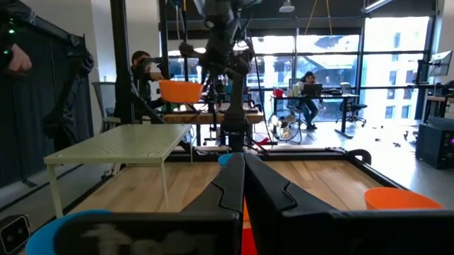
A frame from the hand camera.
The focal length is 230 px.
(1) What's the straight-line gap from fingertip to the perforated plate at (133, 144), in cm?
Solution: 43.4 cm
